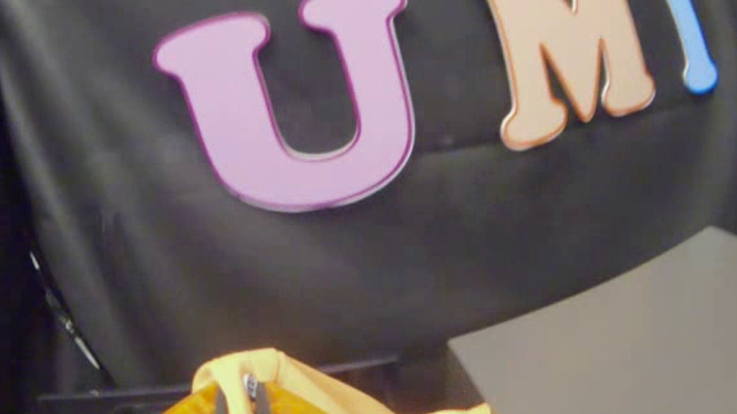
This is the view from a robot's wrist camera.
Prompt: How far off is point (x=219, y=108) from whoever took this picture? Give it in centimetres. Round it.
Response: 49

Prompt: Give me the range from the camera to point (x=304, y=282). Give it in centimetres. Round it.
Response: 57

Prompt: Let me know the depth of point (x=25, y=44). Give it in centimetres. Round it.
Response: 38

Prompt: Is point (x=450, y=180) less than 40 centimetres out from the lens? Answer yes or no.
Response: no

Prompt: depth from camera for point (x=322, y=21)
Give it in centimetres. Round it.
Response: 46

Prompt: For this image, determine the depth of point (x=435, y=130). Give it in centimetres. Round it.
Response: 53

